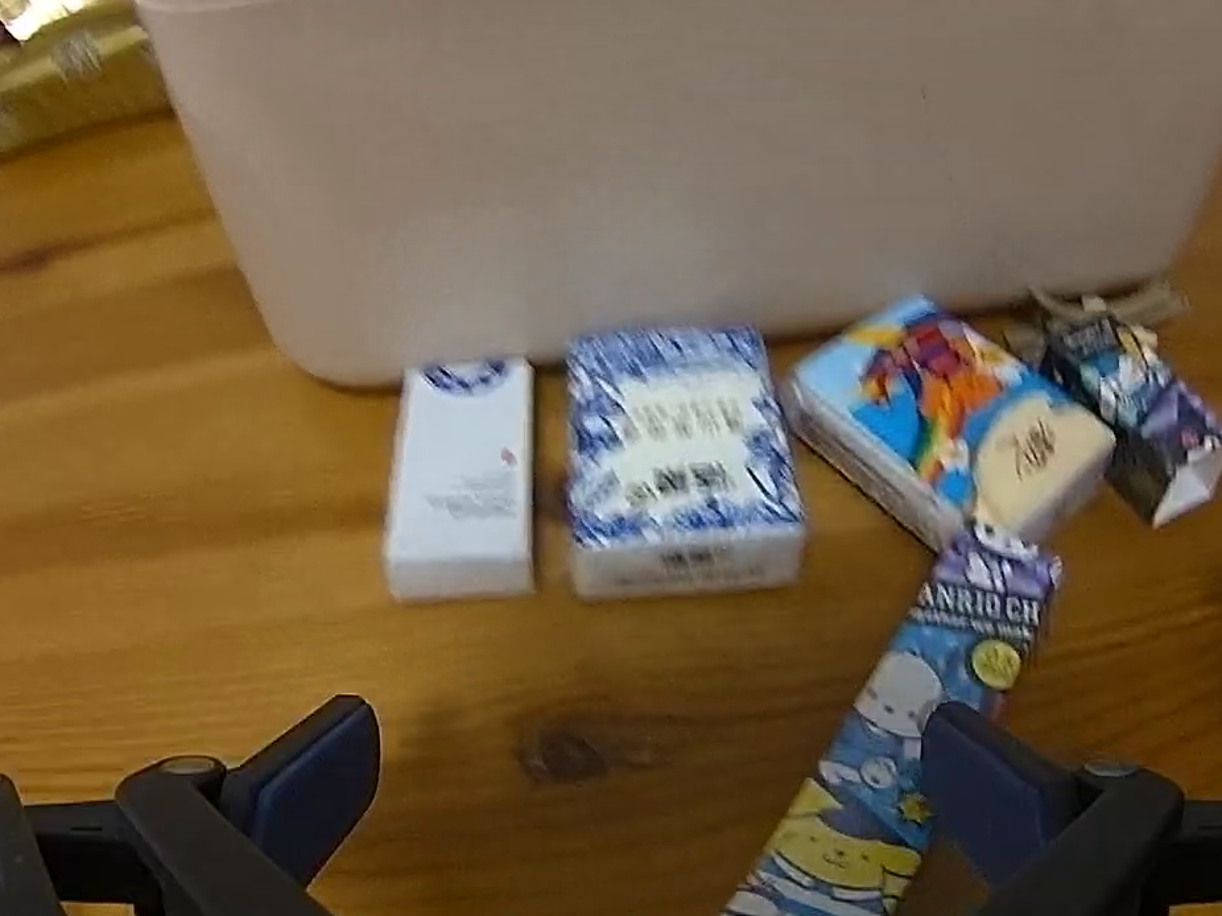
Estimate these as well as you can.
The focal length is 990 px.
Query: Before I do anything, I need to know how wide the blue patterned box at [682, 462] is. Tell me briefly.
Result: It measures about 4.8 cm.
Query: Before I do anything, I need to know how wide the white box at [462, 475] is. Tell me briefly.
Result: It measures about 3.3 cm.
Query: I need to know which is nearer the camera, the long cartoon box at [898, 752] or the white box at [462, 475]. Tell me briefly.
Result: Closer: the long cartoon box
